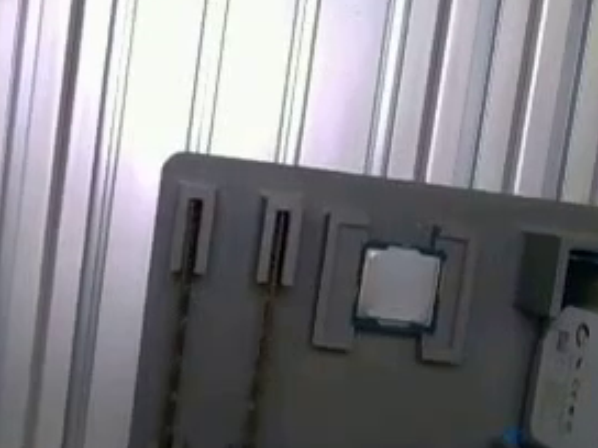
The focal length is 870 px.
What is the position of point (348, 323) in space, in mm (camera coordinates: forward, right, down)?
(370, 20, 43)

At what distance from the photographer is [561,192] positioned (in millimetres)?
396

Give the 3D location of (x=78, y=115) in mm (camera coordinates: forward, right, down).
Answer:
(370, -95, -47)

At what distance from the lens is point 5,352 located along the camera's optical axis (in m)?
0.372

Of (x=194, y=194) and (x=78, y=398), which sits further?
(x=78, y=398)

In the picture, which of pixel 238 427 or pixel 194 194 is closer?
pixel 194 194

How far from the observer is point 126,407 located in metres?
0.376

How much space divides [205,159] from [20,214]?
8.4 centimetres

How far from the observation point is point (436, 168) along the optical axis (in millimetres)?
388

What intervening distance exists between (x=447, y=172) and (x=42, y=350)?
0.194m

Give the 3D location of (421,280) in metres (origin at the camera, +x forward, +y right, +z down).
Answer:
(0.370, 0.050, 0.024)

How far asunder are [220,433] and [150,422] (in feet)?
0.102

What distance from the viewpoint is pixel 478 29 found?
0.391m

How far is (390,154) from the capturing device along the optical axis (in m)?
0.386

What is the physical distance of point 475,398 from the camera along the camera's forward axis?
386 mm

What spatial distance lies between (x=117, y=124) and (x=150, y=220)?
0.044 metres

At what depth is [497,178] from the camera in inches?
15.42

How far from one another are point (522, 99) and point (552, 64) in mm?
19

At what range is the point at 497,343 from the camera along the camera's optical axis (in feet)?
1.267

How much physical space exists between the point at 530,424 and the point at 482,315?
0.050m
